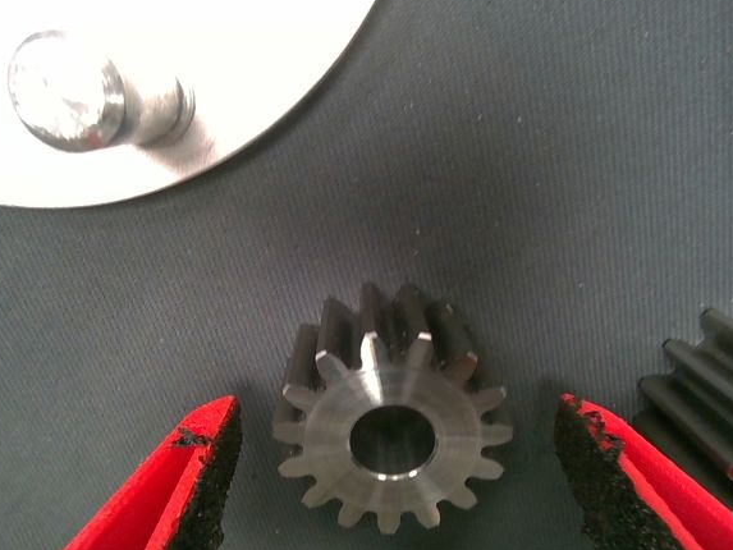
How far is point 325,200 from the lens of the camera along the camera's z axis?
0.323 feet

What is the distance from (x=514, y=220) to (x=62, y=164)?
0.288 feet

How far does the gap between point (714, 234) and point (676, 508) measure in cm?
6.5

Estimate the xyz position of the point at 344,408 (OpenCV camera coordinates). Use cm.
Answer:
(-0.4, 2.2, 8.2)

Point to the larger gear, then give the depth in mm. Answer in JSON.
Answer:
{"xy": [709, 365], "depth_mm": 102}

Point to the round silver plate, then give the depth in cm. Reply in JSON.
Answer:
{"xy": [260, 58], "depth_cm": 8.3}

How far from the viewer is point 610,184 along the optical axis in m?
0.102

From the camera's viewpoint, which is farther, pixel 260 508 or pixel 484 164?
pixel 260 508

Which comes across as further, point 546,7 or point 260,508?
point 260,508

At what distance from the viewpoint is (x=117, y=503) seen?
2.51 inches

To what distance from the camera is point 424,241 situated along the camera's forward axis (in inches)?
4.03

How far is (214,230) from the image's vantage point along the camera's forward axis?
0.325ft

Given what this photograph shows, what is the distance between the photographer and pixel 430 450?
8.8 cm

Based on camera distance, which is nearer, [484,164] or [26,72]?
[26,72]

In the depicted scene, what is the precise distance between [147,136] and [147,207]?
0.096 ft

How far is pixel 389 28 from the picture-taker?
0.090 metres

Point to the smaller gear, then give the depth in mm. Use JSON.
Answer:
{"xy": [388, 425], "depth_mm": 91}

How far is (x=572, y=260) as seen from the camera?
0.347 ft

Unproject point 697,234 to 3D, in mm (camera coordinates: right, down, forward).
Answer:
(71, -9, 106)
